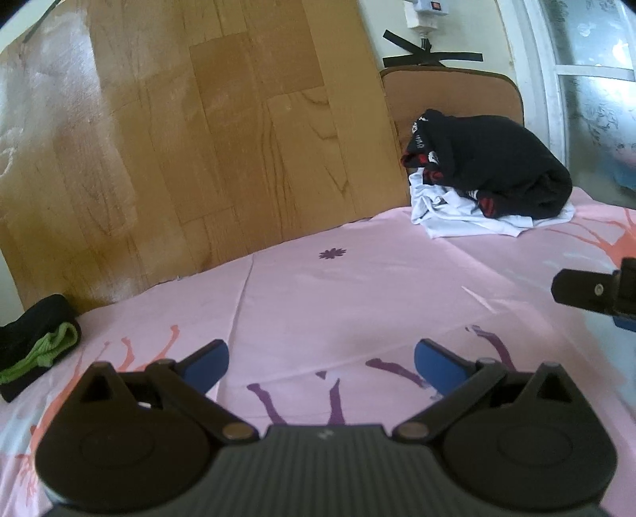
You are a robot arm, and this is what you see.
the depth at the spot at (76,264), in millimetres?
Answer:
Approximately 385 mm
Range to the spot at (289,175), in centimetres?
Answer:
Approximately 42.9 cm
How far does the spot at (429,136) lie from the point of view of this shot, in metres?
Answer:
Approximately 0.361 m
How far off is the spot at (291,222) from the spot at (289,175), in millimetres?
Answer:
Approximately 73 mm
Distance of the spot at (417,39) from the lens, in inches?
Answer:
Approximately 14.7 in
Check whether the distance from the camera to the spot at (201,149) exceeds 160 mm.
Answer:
Yes
